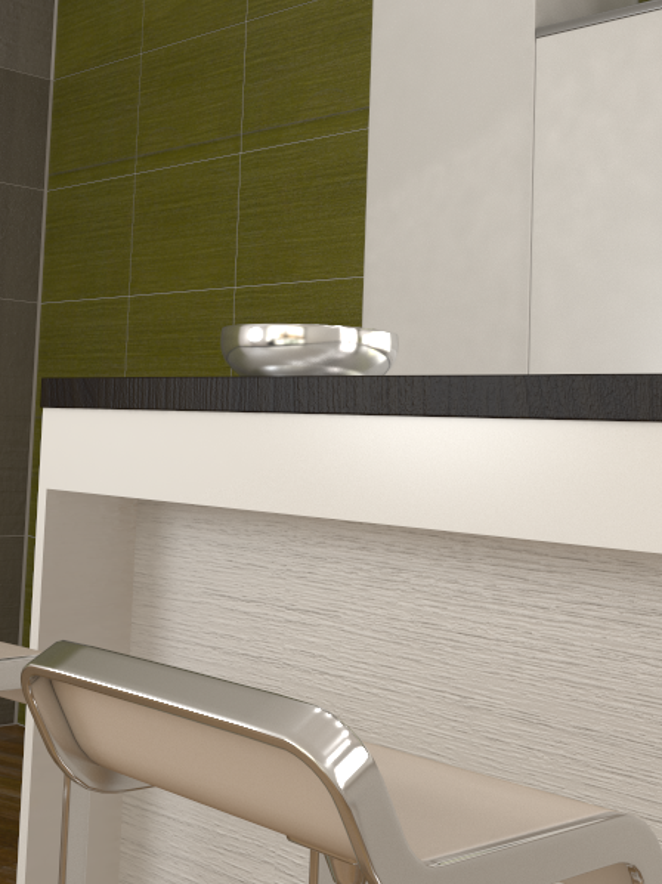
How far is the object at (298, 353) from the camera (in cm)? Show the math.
Edges: (221, 348), (397, 348)
Actual size ≈ 31.2 cm
Size in the image = 397 − 221 = 176 px
Focal length ≈ 1310 px
Depth = focal length × actual size / size in the image = 1310 × 31.2 / 176 = 232.2 cm
